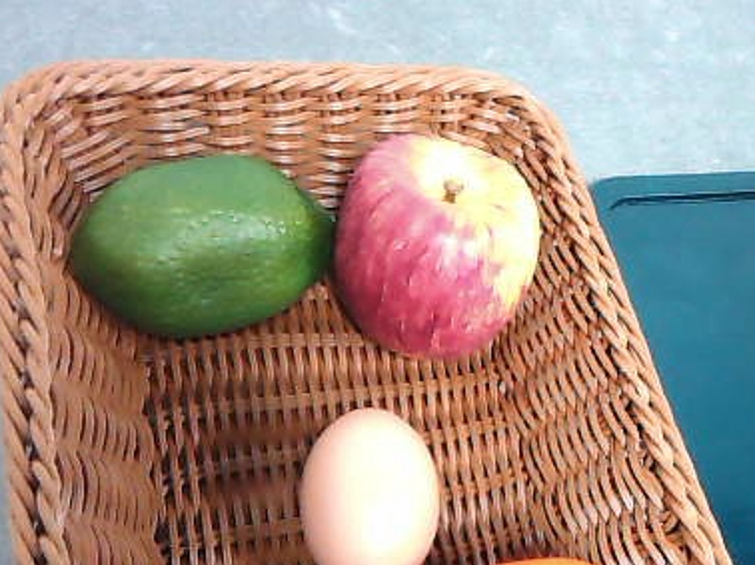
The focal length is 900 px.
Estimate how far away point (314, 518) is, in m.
0.279
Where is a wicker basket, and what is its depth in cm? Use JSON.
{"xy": [52, 454], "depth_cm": 24.3}
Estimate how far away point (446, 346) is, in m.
0.320
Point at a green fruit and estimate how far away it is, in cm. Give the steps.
Position in the image: (200, 238)
Edges: (71, 262), (333, 229)
Apparent span = √((333 - 71)² + (262 - 229)²) = 264 px
True span ≈ 8.4 cm
Depth = focal length × true span / apparent span = 900 × 8.4 / 264 = 28.6 cm
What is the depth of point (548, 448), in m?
0.337
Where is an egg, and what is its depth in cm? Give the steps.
Position in the image: (372, 500)
Edges: (300, 502), (440, 502)
Apparent span = 440 - 300 = 140 px
True span ≈ 4.3 cm
Depth = focal length × true span / apparent span = 900 × 4.3 / 140 = 27.6 cm
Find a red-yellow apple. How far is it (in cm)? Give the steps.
Position in the image: (434, 242)
Edges: (414, 356), (457, 143)
Apparent span = √((457 - 414)² + (356 - 143)²) = 217 px
True span ≈ 7.6 cm
Depth = focal length × true span / apparent span = 900 × 7.6 / 217 = 31.5 cm
